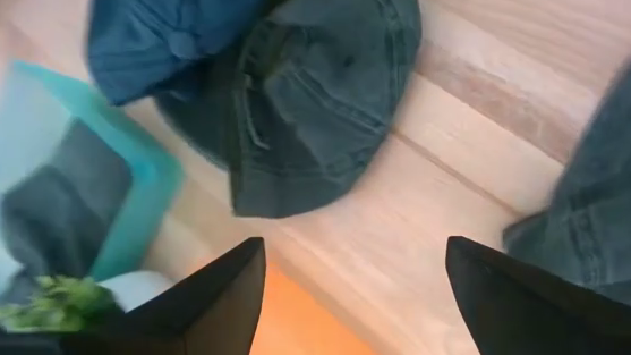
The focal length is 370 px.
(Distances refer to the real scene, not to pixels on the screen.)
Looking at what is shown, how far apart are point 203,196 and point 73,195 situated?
0.396ft

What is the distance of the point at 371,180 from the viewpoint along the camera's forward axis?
11.38 inches

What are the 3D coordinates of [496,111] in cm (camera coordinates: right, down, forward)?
(12.5, -4.5, 25.2)

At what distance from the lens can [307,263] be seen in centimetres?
31.6

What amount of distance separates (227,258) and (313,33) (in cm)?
22.6

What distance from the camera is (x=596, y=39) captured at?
0.747 feet

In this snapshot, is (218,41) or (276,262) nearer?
(218,41)

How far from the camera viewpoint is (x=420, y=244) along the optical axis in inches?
11.01

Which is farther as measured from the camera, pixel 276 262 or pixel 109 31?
pixel 276 262

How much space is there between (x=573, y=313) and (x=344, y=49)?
242 mm

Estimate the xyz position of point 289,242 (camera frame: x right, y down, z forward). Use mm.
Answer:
(-23, 57, 321)

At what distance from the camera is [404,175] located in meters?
0.279

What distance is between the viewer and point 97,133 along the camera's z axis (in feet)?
1.034

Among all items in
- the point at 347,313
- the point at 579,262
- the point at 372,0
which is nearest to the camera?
the point at 579,262

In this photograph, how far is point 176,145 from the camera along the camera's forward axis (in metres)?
0.360

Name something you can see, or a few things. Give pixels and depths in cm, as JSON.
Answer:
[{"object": "blue cap", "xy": [168, 22], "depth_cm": 23.5}]

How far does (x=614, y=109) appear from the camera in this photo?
0.222 meters

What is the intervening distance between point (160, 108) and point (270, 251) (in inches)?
6.17
